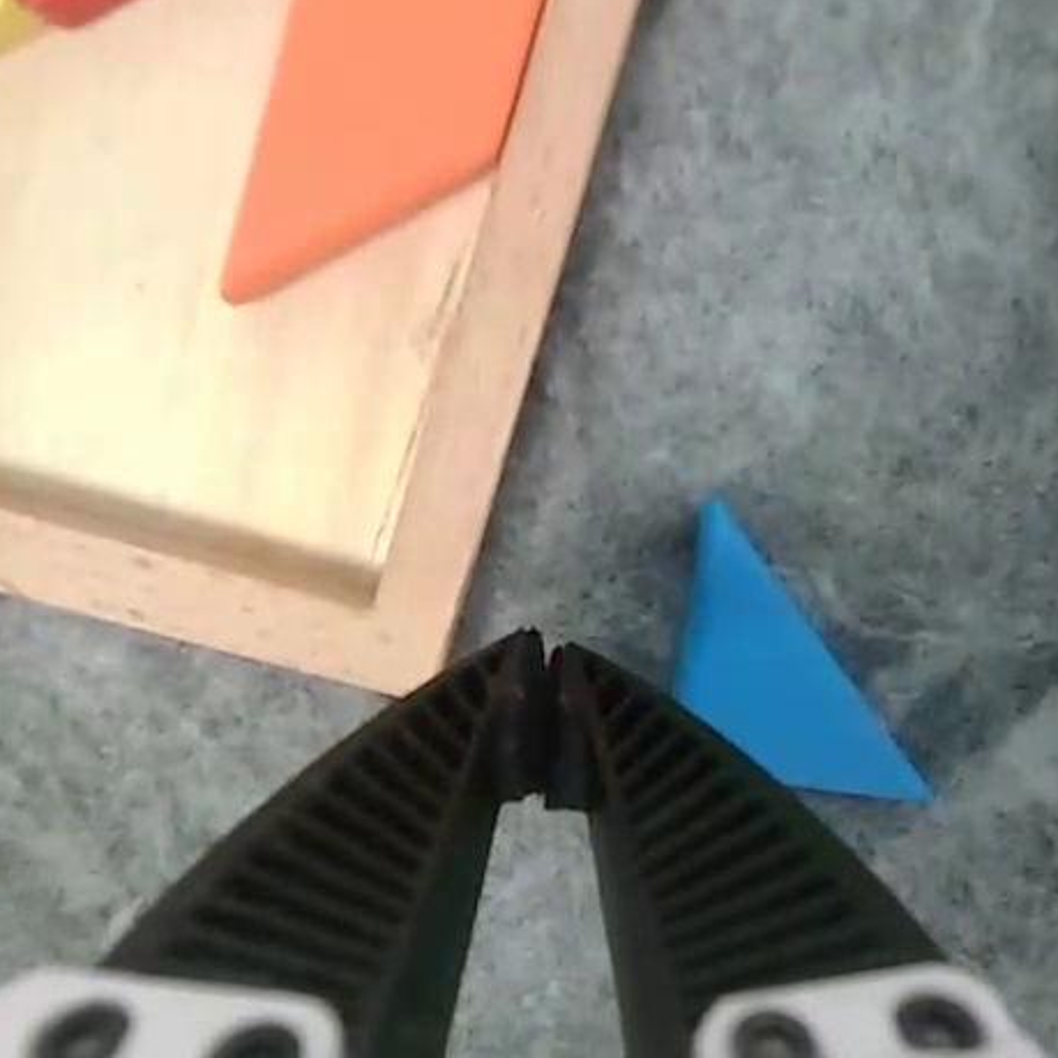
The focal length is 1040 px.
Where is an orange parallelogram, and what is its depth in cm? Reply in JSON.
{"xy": [404, 54], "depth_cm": 11.2}
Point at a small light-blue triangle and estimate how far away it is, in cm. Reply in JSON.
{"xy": [757, 676], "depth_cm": 12.8}
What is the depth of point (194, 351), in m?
0.123
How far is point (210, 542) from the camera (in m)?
0.124
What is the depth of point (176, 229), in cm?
12.1
